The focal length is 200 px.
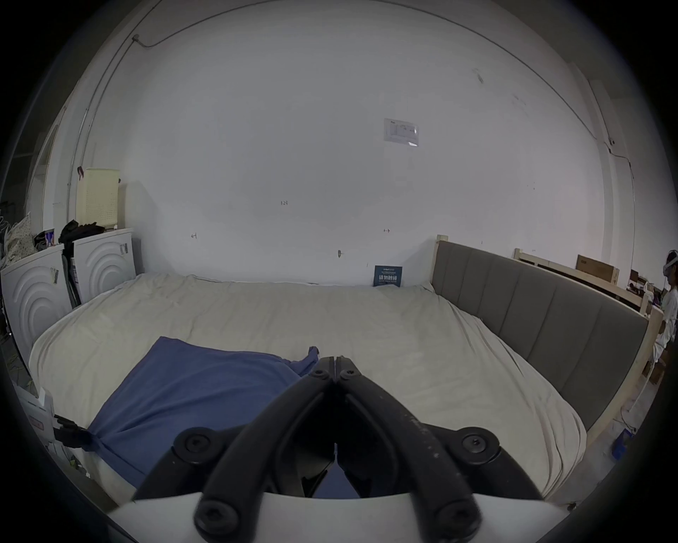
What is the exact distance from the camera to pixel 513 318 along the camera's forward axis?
1.586ft

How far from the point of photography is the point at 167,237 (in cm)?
109.5

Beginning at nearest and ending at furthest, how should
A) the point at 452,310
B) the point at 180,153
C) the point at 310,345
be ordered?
the point at 310,345, the point at 452,310, the point at 180,153

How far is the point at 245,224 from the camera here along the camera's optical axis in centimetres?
111.4

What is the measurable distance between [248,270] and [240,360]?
82.6 cm

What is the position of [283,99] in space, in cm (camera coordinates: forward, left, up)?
(91.7, 34.7, 107.3)

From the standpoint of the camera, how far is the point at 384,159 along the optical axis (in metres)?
1.054

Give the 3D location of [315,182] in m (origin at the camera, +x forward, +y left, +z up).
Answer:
(1.077, 0.139, 0.512)

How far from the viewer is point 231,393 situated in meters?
0.352

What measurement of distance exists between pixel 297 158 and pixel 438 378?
47.95 inches

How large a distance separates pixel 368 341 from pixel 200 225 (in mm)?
1240

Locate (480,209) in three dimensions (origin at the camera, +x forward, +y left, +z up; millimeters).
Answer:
(1143, -997, 443)

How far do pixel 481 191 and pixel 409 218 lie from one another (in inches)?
24.64

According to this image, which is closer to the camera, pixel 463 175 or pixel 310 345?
pixel 310 345

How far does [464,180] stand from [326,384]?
1482 mm

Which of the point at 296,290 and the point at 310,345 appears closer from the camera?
the point at 310,345

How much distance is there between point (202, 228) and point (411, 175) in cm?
137.4

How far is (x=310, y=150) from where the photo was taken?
1023mm

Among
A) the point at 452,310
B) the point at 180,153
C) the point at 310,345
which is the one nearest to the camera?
the point at 310,345

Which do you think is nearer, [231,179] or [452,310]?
[452,310]

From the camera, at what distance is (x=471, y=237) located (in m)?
1.194

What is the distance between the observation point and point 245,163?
1017 mm

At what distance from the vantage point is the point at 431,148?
103.6cm
